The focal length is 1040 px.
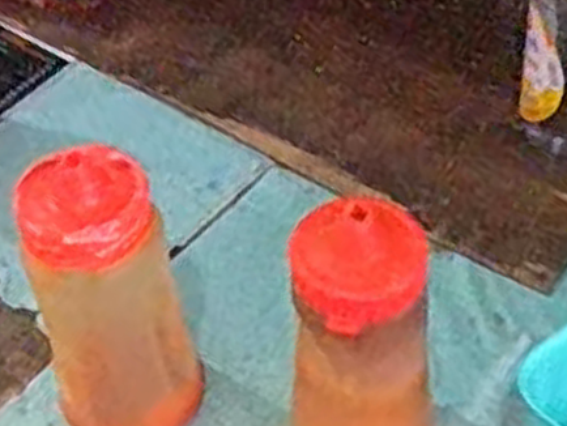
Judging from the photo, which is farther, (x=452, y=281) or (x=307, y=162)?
(x=307, y=162)

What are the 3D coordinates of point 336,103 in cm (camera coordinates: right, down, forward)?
(4.0, -8.4, 79.4)

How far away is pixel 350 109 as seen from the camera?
0.787 metres

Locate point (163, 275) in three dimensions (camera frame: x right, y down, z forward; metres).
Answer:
(-0.059, 0.031, 0.512)

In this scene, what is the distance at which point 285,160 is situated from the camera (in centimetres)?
74.3

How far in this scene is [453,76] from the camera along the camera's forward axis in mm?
806

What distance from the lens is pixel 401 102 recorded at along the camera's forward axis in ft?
2.590

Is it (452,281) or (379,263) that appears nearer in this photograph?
(379,263)

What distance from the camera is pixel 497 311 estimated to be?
0.634 meters

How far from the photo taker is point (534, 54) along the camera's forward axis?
669mm

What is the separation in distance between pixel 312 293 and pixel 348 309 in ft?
0.058

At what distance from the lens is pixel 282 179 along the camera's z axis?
727mm

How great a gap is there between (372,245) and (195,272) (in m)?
0.247

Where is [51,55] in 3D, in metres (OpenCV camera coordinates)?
(-0.187, -0.127, 0.822)

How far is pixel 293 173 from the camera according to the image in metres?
0.734

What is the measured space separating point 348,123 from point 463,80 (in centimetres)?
9.9

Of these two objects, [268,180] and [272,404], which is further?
[268,180]

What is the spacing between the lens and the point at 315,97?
799mm

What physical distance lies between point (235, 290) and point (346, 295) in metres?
0.226

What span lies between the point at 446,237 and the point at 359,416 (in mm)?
199

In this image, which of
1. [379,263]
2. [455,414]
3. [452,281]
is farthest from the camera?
[452,281]

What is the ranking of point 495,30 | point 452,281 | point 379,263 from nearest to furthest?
point 379,263
point 452,281
point 495,30

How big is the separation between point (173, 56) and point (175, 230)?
18.6cm
